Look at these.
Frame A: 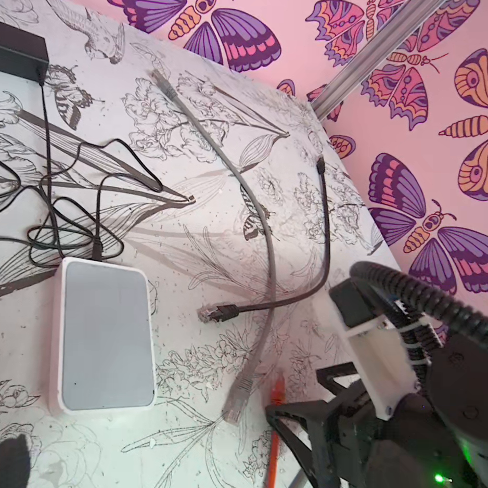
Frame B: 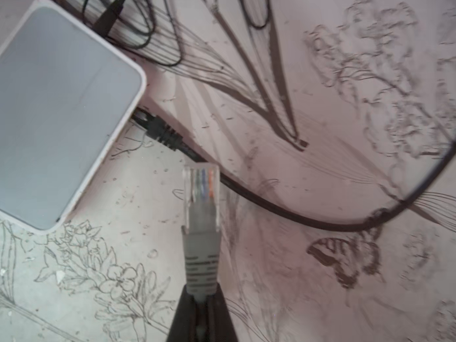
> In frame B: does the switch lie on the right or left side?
Left.
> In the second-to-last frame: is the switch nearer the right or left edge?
Left.
